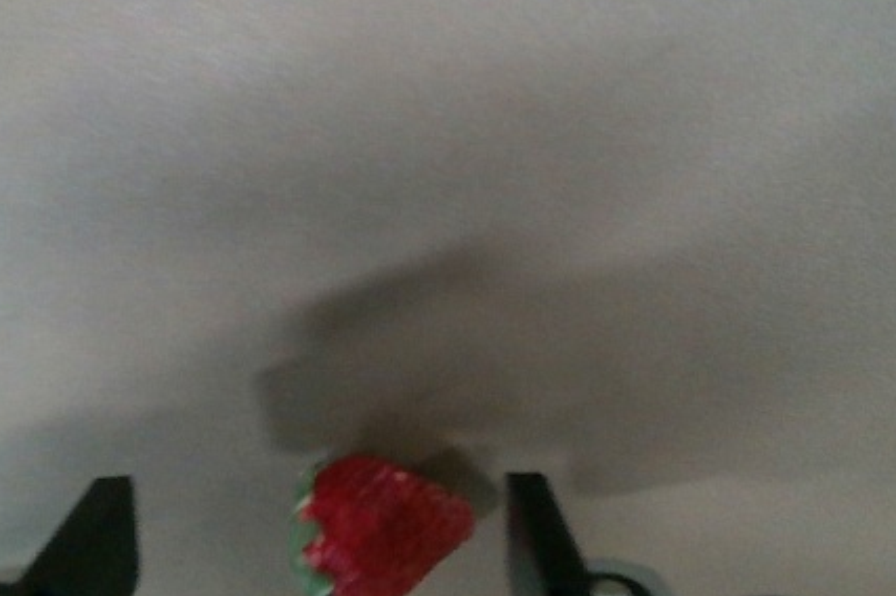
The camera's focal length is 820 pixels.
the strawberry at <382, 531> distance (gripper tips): 1.4 cm.
